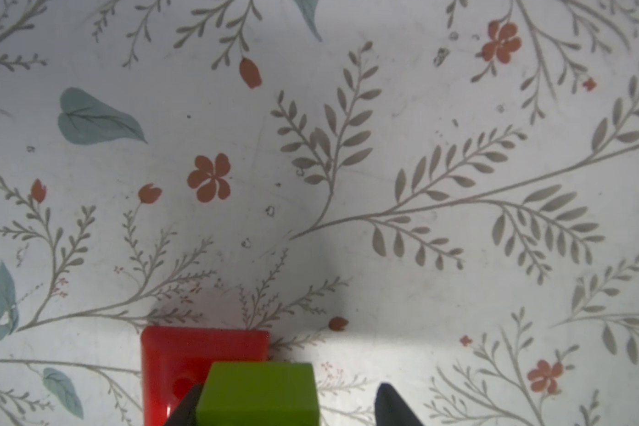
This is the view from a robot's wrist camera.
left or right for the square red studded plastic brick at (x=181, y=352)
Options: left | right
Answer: left
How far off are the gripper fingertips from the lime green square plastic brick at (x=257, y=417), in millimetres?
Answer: 25 millimetres
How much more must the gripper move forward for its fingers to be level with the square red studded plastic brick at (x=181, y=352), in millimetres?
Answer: 14 millimetres
